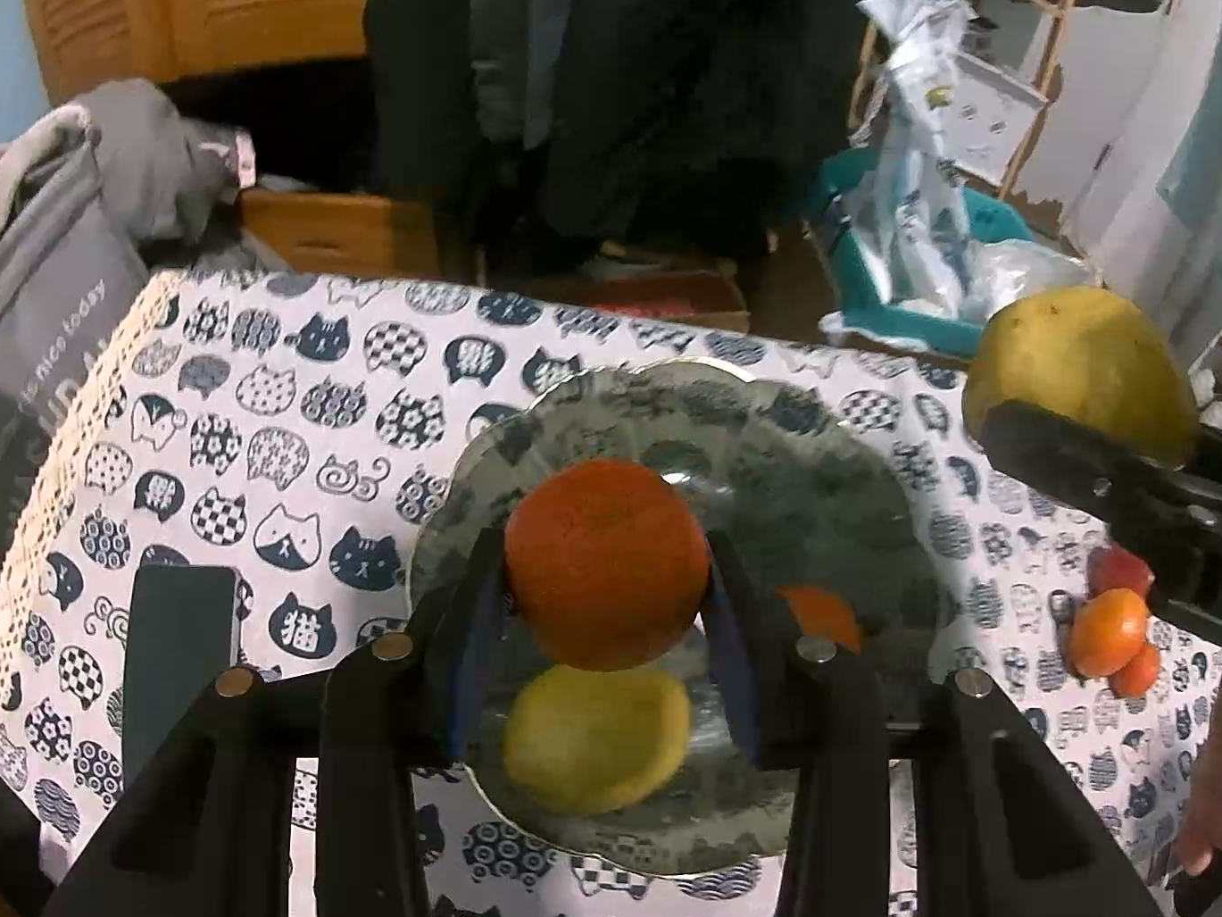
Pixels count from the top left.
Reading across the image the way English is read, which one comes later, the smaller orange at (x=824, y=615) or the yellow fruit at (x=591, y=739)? The smaller orange
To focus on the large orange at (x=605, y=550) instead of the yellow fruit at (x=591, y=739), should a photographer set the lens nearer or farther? Nearer
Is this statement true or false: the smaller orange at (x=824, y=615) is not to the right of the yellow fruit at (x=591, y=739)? False
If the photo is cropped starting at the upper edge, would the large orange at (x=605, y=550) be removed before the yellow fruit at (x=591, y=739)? Yes
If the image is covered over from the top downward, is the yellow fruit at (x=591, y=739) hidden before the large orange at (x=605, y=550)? No
